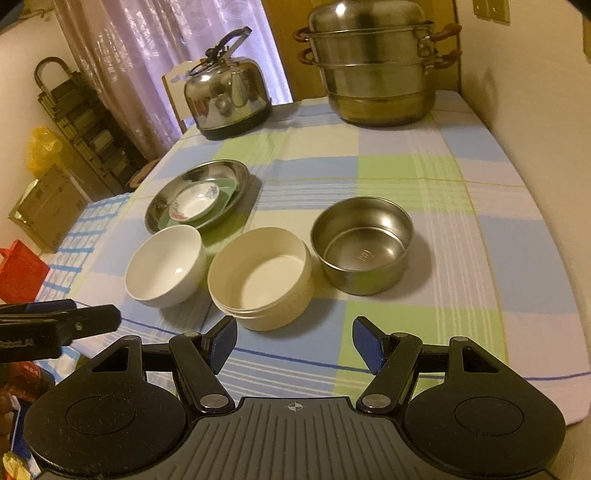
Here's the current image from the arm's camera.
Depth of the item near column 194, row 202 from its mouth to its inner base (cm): 1.7
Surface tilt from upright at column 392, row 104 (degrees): 1
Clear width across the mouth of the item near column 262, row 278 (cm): 11.0
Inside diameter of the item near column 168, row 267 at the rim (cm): 11.8
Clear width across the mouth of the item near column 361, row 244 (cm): 10.7
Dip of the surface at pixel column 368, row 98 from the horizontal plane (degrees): 87
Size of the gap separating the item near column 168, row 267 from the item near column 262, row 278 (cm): 1.5
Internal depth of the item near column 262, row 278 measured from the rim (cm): 5.0
